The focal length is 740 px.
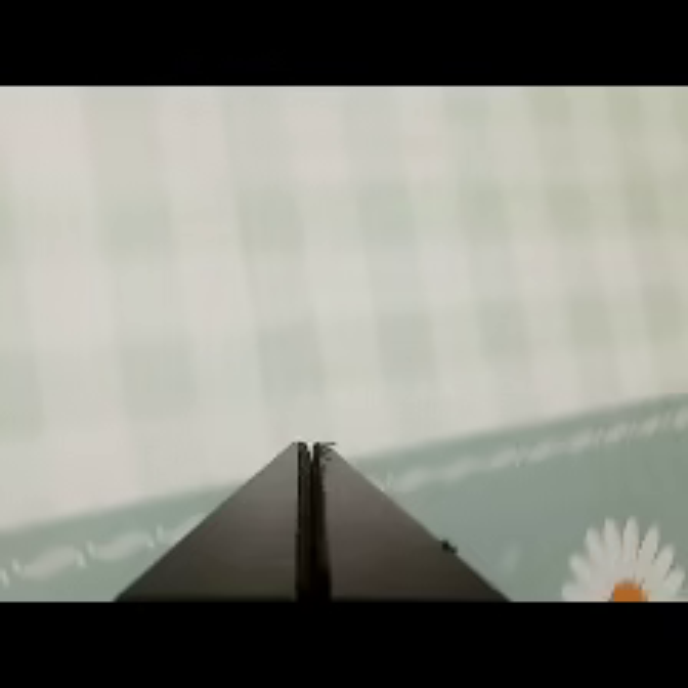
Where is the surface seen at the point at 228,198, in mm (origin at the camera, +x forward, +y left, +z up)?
(407, 51, 87)

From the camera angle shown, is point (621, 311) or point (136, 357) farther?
point (621, 311)

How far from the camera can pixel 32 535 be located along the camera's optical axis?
344mm

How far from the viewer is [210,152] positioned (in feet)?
1.333

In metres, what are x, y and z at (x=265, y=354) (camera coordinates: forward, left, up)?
(0.405, 0.030, 0.001)

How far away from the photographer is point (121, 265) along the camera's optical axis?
1.234ft

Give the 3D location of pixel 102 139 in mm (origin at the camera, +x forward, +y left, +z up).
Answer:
(380, 112, 112)

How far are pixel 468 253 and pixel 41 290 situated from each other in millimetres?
261

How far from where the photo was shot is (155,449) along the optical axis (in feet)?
1.225

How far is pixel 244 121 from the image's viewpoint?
41.8 cm

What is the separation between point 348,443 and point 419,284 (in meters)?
0.110

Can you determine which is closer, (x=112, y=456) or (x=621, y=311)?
(x=112, y=456)

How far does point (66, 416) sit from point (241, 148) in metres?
0.176

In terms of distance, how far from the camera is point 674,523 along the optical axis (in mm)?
526

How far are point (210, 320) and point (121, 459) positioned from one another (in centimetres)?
8.5

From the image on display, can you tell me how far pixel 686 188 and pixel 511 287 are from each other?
20.3 cm

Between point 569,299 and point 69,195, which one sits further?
point 569,299

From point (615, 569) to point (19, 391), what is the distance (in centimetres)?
39.3

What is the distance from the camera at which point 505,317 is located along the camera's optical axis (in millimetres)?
482

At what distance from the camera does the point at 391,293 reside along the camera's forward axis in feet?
1.461

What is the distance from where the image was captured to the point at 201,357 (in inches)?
15.30
